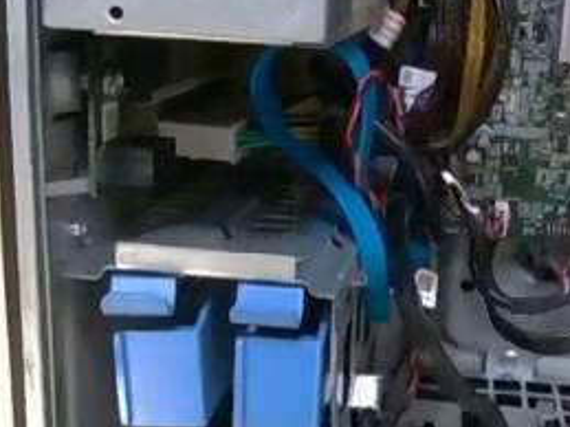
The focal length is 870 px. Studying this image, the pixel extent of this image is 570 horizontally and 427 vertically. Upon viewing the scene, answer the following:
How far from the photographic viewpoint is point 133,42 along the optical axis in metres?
0.226

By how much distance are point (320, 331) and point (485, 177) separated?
138mm

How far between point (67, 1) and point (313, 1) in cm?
5.3

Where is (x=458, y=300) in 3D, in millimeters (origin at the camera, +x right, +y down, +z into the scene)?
(72, 36, 353)

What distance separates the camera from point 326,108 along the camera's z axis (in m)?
0.274

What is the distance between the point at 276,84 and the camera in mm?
270

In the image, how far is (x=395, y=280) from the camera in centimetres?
24.7

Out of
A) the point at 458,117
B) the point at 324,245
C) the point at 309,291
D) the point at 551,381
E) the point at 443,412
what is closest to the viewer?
the point at 309,291

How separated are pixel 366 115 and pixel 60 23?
0.088 metres

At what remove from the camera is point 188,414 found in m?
0.223

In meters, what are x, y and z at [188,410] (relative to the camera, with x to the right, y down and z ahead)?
(-0.023, 0.049, 0.223)

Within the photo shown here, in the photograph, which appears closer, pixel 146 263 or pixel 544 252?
pixel 146 263

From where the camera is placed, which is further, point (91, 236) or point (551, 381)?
point (551, 381)

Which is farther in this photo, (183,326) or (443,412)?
(443,412)

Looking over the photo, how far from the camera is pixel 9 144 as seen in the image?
0.203 meters

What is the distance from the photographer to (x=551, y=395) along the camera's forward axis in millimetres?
339

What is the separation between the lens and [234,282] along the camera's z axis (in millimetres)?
233

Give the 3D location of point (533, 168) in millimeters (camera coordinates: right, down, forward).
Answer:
(95, -17, 322)

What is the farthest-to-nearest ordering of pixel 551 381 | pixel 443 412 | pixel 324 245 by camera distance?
pixel 551 381 → pixel 443 412 → pixel 324 245

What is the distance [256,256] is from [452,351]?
17.6 cm

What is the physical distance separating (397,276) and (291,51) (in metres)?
0.077

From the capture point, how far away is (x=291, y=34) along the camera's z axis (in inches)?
7.25

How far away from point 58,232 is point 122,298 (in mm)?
25
